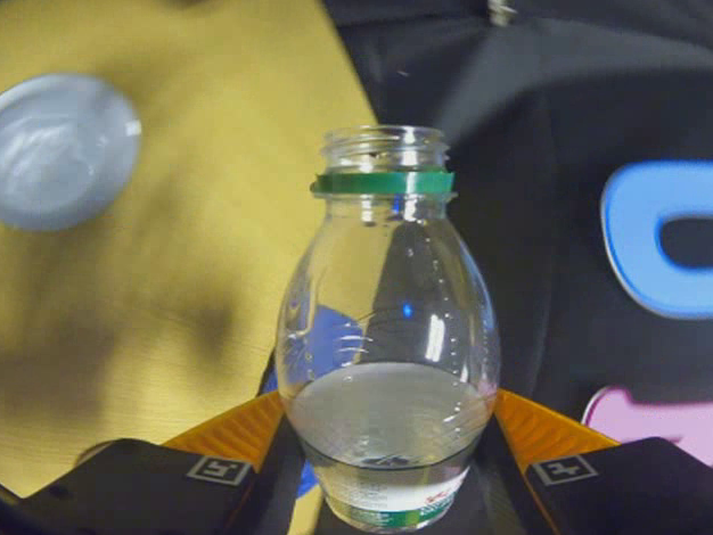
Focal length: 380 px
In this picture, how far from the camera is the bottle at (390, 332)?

Close to 8.7 centimetres.

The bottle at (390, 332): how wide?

I'd say 5.8 centimetres.

